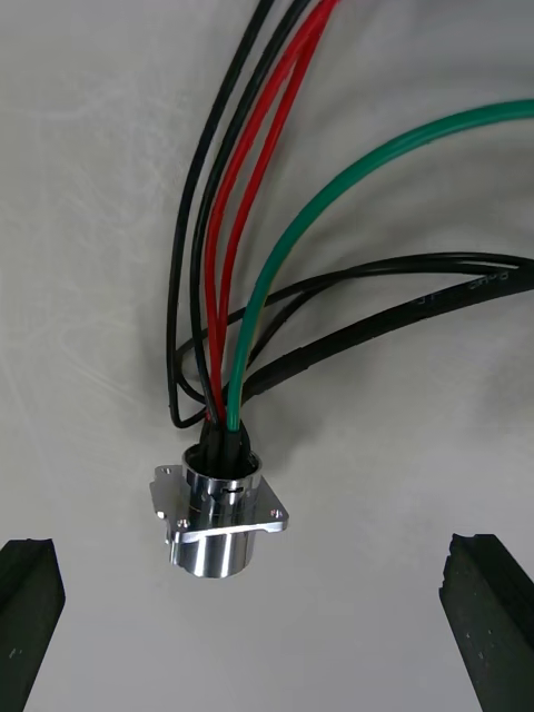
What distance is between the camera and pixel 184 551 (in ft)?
0.35

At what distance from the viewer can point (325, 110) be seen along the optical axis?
0.254ft

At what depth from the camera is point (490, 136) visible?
77 mm

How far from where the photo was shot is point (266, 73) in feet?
0.25

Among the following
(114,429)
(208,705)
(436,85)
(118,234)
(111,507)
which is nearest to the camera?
(436,85)

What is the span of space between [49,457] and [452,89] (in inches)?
5.54

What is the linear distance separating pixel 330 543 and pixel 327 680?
10.9cm

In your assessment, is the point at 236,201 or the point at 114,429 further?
the point at 114,429

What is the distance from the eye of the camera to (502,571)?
0.279ft

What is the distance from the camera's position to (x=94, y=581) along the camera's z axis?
175 millimetres

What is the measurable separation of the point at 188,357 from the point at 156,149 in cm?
5.0

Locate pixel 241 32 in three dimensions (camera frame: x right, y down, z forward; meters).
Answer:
(-0.004, -0.054, 0.073)

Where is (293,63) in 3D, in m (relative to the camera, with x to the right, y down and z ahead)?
(0.005, -0.049, 0.073)

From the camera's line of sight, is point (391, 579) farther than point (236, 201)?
Yes

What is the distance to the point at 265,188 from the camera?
0.09 metres

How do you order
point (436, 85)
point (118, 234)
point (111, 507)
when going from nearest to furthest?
point (436, 85), point (118, 234), point (111, 507)

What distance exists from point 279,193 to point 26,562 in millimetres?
91

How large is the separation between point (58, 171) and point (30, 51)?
0.02 m

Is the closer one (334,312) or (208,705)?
(334,312)

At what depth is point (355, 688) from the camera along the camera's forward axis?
206mm

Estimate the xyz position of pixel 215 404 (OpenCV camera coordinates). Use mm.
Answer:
(-11, 12, 104)

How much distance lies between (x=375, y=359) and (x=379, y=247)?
1.11 inches

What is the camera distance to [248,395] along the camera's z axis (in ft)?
0.34
